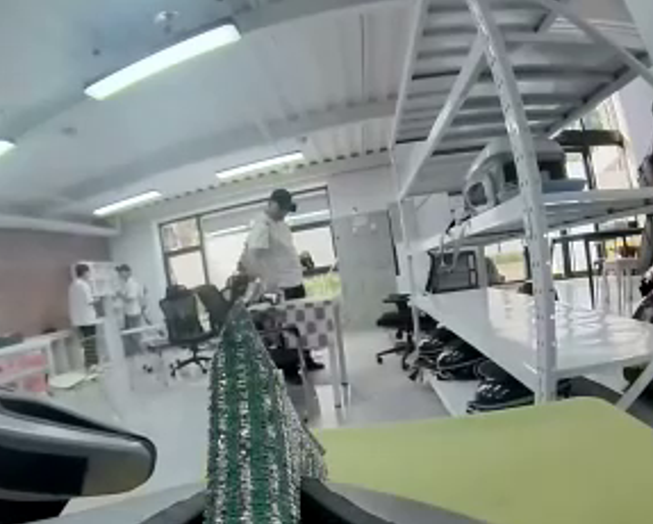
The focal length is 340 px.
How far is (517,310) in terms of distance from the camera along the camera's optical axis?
5.228ft

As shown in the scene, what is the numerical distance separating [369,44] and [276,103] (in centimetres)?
129.3

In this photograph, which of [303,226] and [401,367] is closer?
[401,367]

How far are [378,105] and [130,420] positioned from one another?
4445 mm

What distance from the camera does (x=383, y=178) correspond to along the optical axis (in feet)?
18.065

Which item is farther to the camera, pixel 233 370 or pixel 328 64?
pixel 328 64

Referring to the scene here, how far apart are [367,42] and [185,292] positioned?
363.7 centimetres

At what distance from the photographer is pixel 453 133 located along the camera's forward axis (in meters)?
1.494

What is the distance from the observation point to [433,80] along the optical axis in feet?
6.077

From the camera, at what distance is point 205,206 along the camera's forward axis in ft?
15.736

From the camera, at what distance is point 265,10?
228.7 centimetres

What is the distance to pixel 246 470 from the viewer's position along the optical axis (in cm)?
7.5

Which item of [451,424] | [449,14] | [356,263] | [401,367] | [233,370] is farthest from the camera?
[356,263]

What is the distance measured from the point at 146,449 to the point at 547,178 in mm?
1314

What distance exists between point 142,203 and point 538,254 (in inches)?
201.47

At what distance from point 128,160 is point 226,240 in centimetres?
179.0

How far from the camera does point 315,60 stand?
320.5 centimetres

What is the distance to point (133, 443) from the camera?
12.9cm

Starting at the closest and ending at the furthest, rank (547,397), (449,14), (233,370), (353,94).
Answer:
1. (233,370)
2. (547,397)
3. (449,14)
4. (353,94)

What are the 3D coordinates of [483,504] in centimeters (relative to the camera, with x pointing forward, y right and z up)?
(30.6, 17.9, -25.0)

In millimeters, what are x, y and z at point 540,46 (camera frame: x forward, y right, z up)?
(864, 616, 616)

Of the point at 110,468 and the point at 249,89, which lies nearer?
the point at 110,468

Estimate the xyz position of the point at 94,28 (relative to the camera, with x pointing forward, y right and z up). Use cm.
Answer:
(192.8, -155.5, 175.1)
